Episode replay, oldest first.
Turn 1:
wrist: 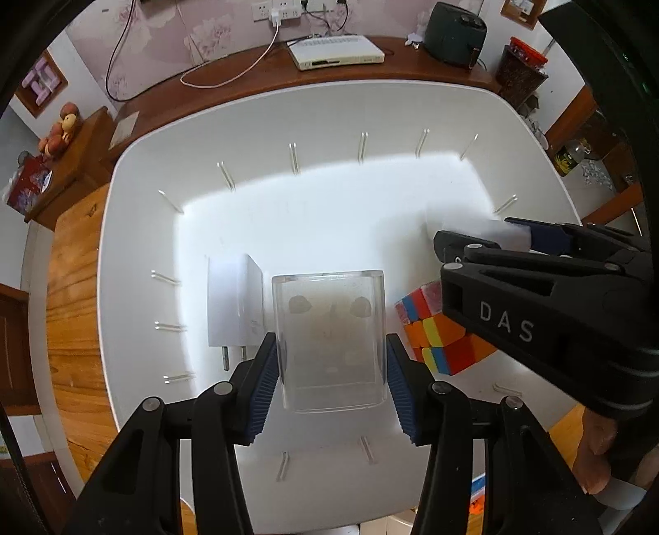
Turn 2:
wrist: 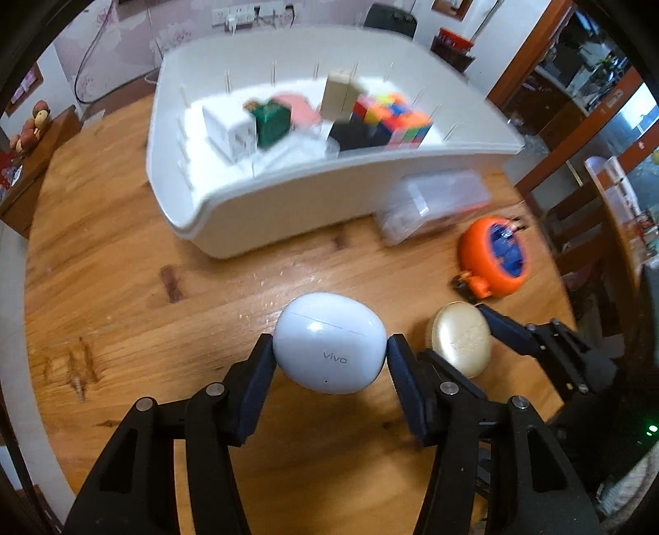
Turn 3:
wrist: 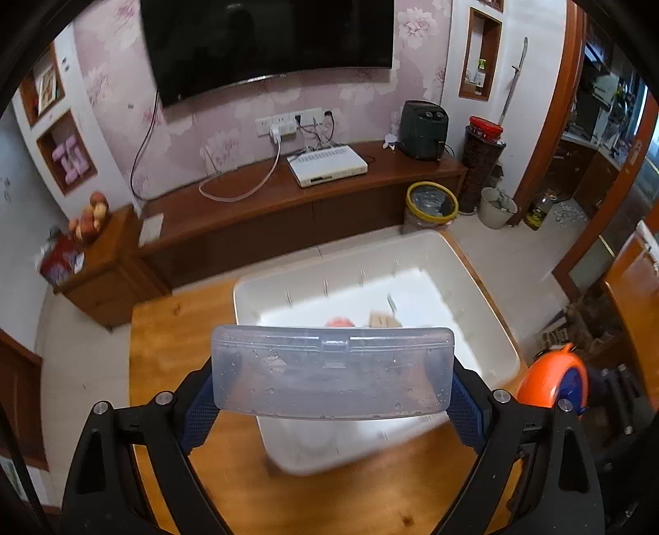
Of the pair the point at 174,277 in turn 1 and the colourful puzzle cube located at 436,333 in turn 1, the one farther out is the point at 174,277 in turn 1.
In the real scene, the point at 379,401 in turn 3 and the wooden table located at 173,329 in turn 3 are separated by 40.1cm, point to point.
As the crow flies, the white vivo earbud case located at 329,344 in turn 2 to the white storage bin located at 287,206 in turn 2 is 8.0cm.
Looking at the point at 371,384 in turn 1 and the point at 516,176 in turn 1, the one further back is the point at 516,176 in turn 1.
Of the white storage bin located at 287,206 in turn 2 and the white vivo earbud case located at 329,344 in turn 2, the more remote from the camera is the white storage bin.
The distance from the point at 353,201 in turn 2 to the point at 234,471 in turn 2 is 21.1cm.
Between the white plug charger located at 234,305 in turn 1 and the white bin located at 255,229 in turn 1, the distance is 7.8cm.
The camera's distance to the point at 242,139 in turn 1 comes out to 15.7cm.
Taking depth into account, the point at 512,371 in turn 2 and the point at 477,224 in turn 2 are 14.9cm apart.
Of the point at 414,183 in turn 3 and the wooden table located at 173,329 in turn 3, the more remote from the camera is the point at 414,183 in turn 3.
